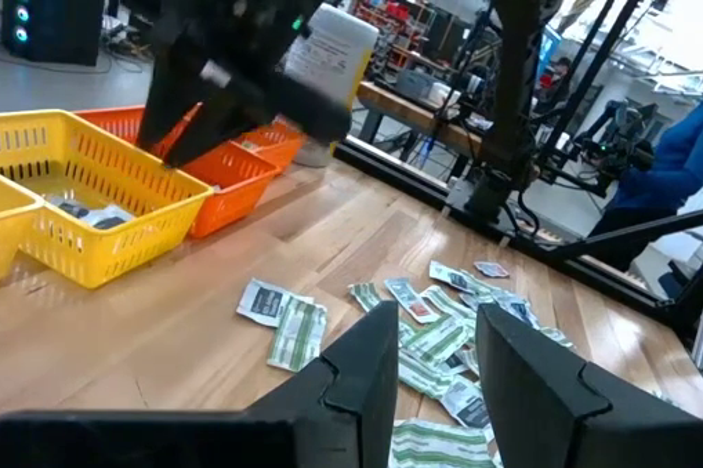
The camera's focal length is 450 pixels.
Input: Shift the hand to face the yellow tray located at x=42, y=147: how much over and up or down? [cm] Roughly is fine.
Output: left: 30, up: 1
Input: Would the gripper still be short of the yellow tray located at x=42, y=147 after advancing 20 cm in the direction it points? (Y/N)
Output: Y.
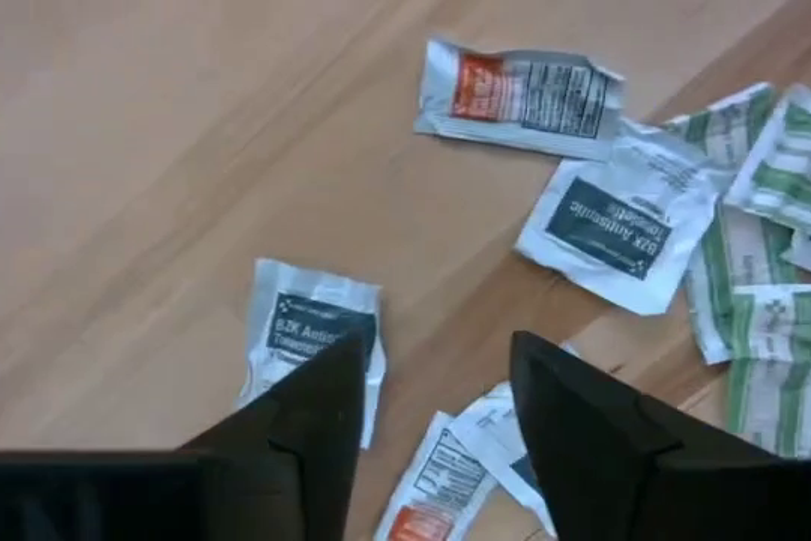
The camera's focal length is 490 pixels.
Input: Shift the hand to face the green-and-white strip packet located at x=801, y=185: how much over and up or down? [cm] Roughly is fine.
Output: right: 12, up: 3
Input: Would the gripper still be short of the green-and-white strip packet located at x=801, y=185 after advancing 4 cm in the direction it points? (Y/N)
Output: Y.
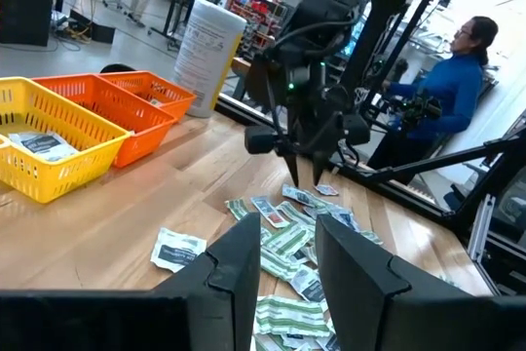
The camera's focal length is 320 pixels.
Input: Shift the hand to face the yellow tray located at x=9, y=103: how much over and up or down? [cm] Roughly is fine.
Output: left: 30, up: 1
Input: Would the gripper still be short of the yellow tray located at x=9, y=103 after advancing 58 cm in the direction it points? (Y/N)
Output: N.
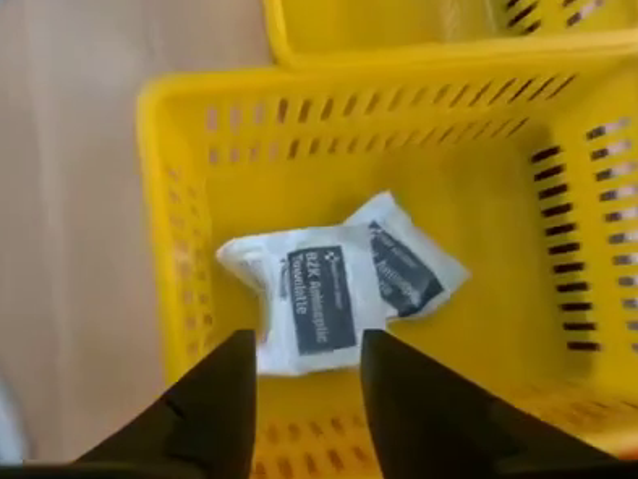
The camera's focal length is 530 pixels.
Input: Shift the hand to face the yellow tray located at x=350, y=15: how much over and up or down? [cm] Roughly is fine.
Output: right: 2, up: 7
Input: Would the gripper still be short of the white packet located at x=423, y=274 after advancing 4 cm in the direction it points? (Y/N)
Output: Y.
